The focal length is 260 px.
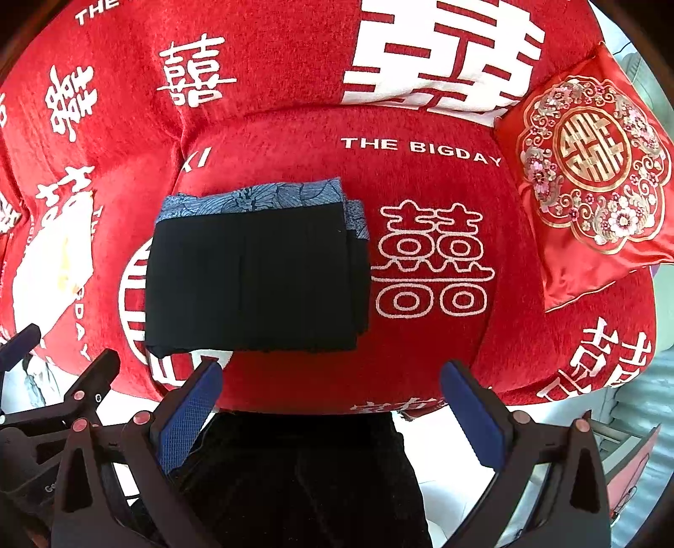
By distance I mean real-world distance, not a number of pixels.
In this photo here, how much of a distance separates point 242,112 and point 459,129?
421mm

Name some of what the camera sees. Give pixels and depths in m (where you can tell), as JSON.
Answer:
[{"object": "blue cloth", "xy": [261, 196], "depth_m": 0.289}, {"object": "whole fancy red cushion", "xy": [590, 177]}, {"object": "pants", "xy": [253, 274], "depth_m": 0.271}]

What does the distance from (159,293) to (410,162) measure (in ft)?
1.360

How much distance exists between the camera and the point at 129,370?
13.28 inches

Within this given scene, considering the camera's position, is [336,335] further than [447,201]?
No

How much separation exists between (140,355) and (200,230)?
0.844ft

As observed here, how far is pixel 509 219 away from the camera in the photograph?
1.134 feet

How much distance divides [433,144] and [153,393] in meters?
0.654

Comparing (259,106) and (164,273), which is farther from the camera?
(259,106)

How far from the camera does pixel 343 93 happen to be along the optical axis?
0.357 m

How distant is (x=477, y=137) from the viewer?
40.0cm

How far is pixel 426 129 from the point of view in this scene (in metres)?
0.403

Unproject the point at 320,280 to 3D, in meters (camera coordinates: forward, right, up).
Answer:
(0.268, -0.010, 0.000)

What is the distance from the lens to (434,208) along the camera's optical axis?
1.169ft

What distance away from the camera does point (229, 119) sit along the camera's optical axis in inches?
16.05

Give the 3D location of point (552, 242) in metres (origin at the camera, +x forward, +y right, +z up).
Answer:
(0.293, 0.348, 0.059)

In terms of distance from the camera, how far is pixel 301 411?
345mm
